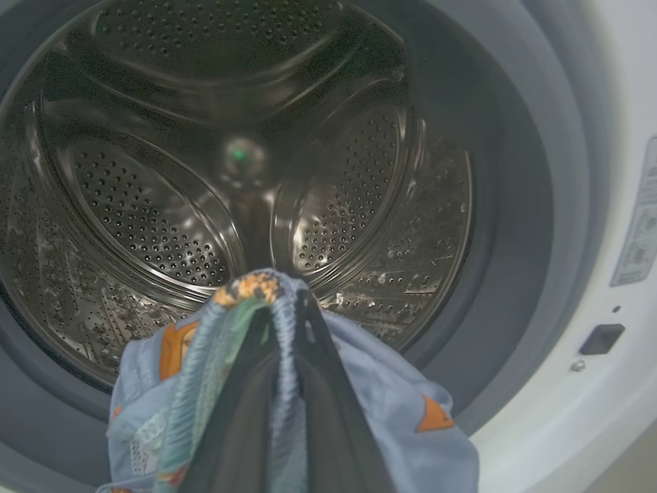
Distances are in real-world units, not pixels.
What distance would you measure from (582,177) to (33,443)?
28.8 centimetres

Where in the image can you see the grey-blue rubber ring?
(508,205)

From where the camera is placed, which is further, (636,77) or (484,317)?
(484,317)

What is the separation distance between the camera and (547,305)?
157mm

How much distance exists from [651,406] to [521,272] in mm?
139

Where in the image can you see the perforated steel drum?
(168, 226)

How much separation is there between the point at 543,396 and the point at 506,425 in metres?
0.027

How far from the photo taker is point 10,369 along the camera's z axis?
0.567ft

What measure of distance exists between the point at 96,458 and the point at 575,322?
29.0cm

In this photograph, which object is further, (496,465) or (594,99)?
(496,465)

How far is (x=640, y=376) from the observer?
20.0 centimetres

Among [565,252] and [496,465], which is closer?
[565,252]

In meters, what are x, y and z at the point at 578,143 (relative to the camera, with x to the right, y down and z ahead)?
(0.080, -0.033, 0.111)

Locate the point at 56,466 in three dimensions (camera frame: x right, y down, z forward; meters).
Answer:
(-0.154, 0.126, 0.171)

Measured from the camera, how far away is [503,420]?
0.204 m

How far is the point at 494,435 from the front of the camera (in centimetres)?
21.2

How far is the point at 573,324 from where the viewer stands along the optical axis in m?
0.172

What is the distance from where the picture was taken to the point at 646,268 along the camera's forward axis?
0.535 ft

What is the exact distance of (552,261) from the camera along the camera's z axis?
0.141m
